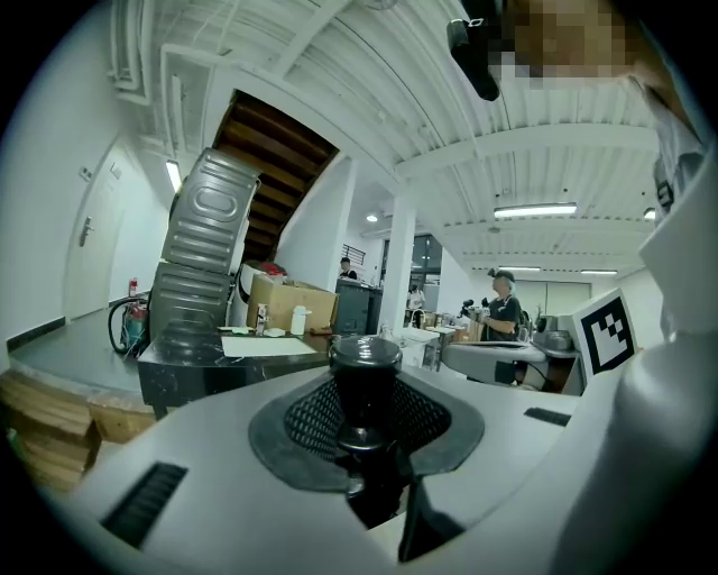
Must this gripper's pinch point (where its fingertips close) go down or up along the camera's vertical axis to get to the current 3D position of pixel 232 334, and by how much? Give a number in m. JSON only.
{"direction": "down", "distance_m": 0.220}

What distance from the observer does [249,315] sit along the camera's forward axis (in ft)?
4.12

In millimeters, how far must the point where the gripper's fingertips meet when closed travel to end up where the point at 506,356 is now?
119

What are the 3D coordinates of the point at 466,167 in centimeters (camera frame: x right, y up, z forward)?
(136.9, 146.8, 171.8)

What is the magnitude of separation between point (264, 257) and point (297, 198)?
129.9 cm

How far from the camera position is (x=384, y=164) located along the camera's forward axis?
5.670 feet

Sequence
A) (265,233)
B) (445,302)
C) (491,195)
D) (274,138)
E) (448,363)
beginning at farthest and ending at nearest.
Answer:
(445,302) > (265,233) > (491,195) > (274,138) > (448,363)

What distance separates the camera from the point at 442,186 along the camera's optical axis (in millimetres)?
2230

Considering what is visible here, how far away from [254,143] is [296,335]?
6.436 ft

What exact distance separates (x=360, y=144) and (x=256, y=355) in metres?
1.97

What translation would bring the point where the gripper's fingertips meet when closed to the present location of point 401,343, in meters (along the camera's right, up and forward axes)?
(0.436, -0.603, 1.615)

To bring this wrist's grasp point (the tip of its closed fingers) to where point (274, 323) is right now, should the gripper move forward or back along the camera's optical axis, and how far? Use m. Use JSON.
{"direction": "forward", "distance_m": 0.909}

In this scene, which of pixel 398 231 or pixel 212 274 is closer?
pixel 212 274

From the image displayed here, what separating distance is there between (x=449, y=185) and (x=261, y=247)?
3.23 m

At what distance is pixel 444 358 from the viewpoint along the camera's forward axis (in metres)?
0.16

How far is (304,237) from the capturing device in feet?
6.95

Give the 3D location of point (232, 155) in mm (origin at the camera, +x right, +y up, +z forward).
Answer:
(-1404, 1403, 1344)

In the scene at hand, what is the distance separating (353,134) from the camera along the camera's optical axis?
1378mm

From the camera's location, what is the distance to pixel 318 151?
163.2cm

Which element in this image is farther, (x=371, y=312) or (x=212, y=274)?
(x=371, y=312)

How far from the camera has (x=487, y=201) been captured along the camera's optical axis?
7.229 ft

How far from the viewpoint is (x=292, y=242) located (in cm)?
240.6

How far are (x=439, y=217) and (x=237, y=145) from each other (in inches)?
138.50

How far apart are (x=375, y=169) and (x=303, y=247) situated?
131.6 centimetres

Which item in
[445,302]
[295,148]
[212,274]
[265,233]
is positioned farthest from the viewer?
[445,302]

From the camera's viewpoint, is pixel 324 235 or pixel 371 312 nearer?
pixel 324 235

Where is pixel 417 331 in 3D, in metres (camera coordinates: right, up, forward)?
(0.885, -0.759, 2.436)
